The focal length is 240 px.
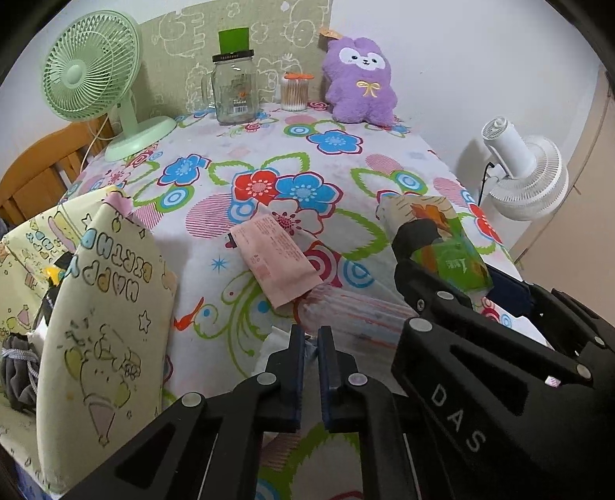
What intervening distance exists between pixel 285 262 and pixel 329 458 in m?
0.13

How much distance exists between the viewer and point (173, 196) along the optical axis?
24.3 cm

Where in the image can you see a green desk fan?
(93, 74)

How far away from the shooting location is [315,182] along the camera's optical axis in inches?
10.12

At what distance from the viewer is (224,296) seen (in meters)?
0.17

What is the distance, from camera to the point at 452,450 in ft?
0.11

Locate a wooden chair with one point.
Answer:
[35, 168]

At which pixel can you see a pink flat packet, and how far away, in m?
[273, 258], 0.175 m

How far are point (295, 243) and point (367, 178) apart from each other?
0.13 metres

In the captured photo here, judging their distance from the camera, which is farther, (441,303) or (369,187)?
(369,187)

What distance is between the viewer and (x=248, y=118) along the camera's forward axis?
37.6cm

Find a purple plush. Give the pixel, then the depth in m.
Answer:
(360, 82), 0.346 m

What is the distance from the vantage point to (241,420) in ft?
0.17

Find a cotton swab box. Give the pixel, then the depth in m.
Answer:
(294,92), 0.395 m

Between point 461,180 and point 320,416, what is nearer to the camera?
point 320,416

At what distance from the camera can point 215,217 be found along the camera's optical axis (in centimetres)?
21.9

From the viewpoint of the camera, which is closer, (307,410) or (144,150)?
(307,410)

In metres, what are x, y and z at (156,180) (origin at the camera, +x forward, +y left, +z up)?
(0.268, 0.201, 0.097)

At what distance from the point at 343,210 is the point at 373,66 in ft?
1.10

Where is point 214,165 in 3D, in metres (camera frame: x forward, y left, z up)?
(0.282, 0.119, 0.111)

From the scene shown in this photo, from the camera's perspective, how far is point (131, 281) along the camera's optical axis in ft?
0.34

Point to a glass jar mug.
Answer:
[233, 89]

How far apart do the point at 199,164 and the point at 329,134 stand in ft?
0.65
